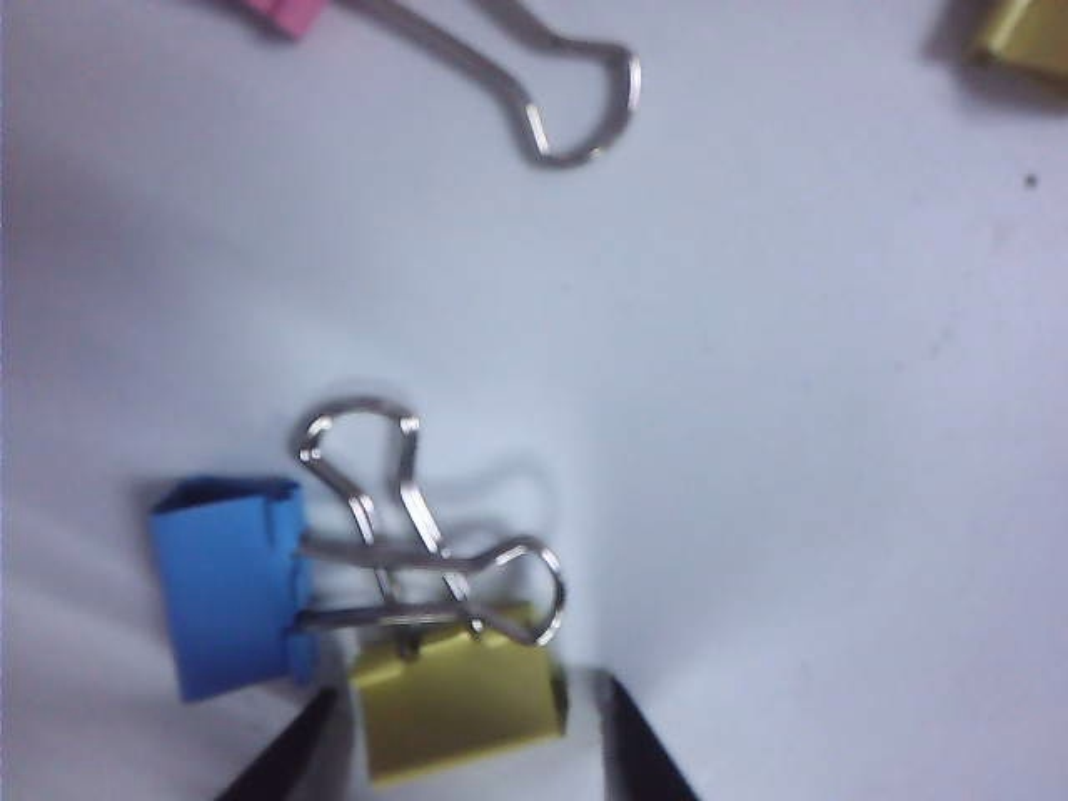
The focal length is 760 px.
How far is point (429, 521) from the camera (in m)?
0.097
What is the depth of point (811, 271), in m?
0.086
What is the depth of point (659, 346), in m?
0.089
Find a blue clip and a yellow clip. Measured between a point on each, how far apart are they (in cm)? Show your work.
Blue clip: pixel (226, 584), depth: about 8.9 cm
Yellow clip: pixel (459, 710), depth: about 9.4 cm
Gap in the image plane: about 3.2 cm
Depth gap = 9.4 - 8.9 = 0.5 cm
Straight-line distance = sqrt(gap in the image plane^2 + depth gap^2) = sqrt(3.2^2 + 0.5^2) = 3.2 cm
